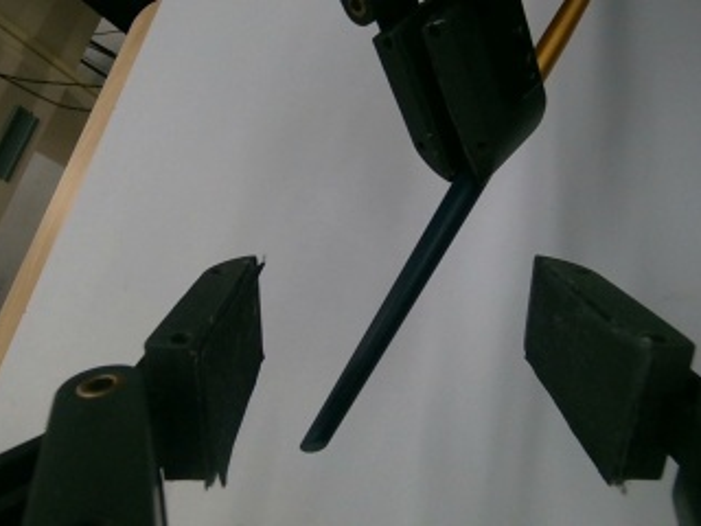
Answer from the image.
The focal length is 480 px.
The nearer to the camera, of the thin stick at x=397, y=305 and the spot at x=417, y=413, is the thin stick at x=397, y=305.
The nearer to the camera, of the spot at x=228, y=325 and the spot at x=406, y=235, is the spot at x=228, y=325.
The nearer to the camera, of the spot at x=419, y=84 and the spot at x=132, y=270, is the spot at x=419, y=84.
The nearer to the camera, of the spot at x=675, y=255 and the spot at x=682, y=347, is the spot at x=682, y=347.
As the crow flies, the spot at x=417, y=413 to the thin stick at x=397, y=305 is 0.087 m.
